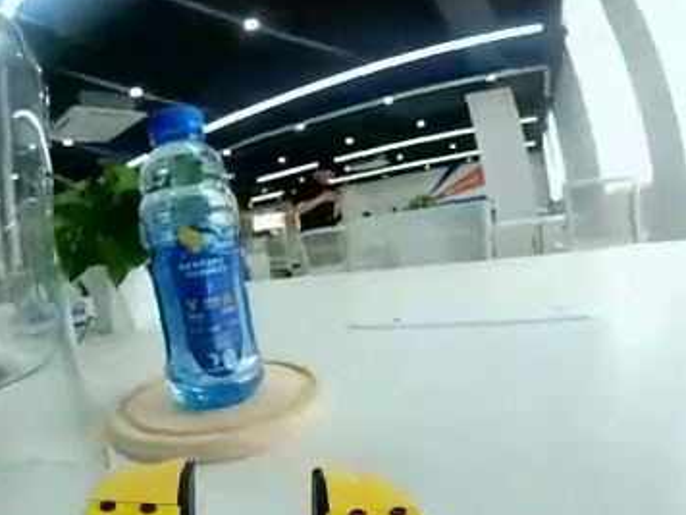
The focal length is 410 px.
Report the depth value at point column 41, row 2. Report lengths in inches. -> Its depth is about 72.3 inches.
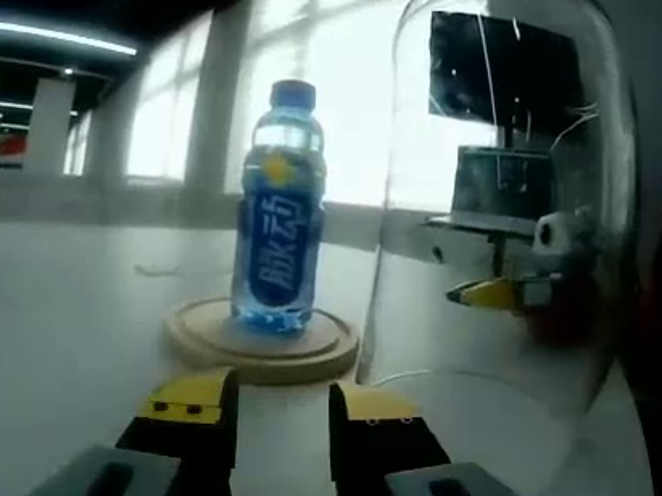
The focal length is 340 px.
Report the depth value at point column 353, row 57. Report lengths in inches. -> Its depth is about 63.0 inches.
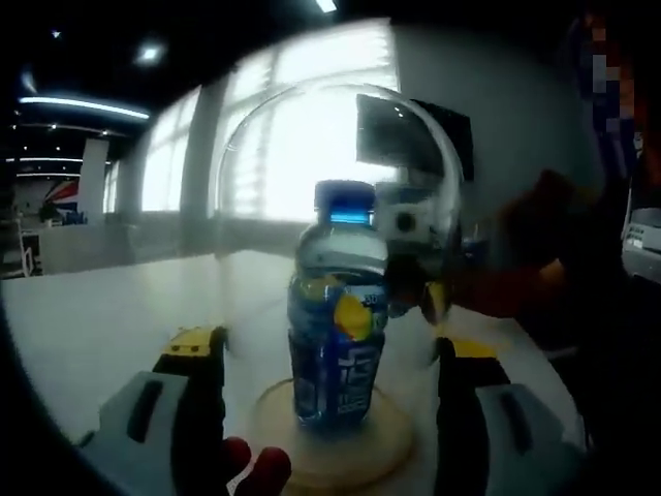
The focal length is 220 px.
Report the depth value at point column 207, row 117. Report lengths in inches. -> Its depth is about 72.1 inches.
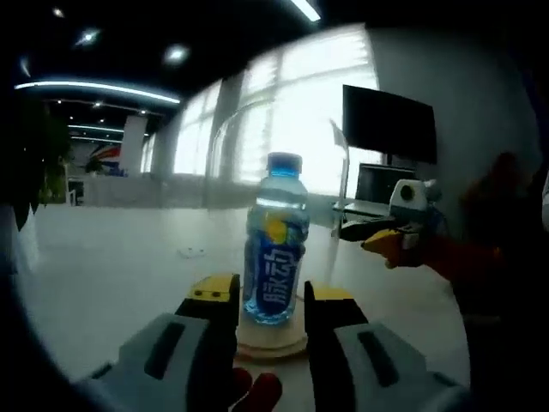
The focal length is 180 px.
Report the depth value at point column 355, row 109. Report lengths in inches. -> Its depth is about 33.0 inches.
